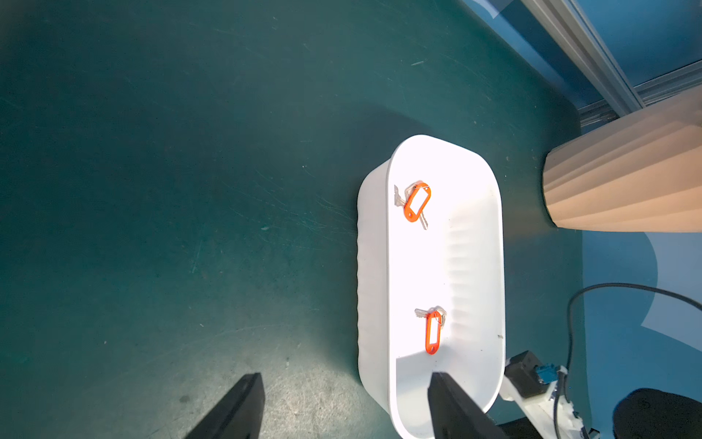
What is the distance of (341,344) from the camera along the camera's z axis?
234 millimetres

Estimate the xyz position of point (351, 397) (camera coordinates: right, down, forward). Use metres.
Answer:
(0.004, 0.151, 0.237)

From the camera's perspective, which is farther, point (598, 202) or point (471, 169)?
point (598, 202)

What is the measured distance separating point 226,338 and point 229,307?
2.2 centimetres

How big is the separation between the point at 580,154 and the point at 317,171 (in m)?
0.475

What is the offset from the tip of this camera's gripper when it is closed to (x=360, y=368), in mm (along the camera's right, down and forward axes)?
(12, 73, 138)

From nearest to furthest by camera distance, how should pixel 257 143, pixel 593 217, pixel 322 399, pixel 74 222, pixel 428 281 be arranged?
pixel 74 222
pixel 257 143
pixel 322 399
pixel 428 281
pixel 593 217

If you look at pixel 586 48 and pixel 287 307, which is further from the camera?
pixel 586 48

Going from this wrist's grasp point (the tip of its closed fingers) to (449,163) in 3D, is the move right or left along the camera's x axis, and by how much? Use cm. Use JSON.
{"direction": "right", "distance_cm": 10.6}

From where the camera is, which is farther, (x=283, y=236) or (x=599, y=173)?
(x=599, y=173)

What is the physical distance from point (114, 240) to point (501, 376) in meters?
0.352

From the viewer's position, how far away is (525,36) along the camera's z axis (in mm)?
397

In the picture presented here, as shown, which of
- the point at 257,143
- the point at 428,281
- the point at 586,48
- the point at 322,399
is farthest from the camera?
the point at 586,48

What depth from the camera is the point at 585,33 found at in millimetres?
353

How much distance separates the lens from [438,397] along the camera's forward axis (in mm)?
82

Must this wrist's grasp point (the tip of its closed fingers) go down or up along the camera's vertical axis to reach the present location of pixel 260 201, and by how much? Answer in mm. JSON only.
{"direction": "up", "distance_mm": 72}

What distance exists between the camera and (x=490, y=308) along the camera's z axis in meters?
0.268

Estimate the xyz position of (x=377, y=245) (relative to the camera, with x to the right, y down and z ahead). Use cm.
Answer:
(2.5, 1.2, 20.3)

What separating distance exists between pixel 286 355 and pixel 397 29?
344 mm

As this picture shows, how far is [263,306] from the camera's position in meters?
0.199

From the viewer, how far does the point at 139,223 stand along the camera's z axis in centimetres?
16.1

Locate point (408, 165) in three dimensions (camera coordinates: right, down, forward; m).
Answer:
(0.063, -0.063, 0.255)

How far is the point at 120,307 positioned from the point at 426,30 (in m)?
0.403

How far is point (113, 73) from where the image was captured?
0.158 metres

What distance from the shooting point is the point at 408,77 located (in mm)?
291

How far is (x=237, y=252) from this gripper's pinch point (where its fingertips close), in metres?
0.132

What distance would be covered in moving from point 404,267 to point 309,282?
0.110 m
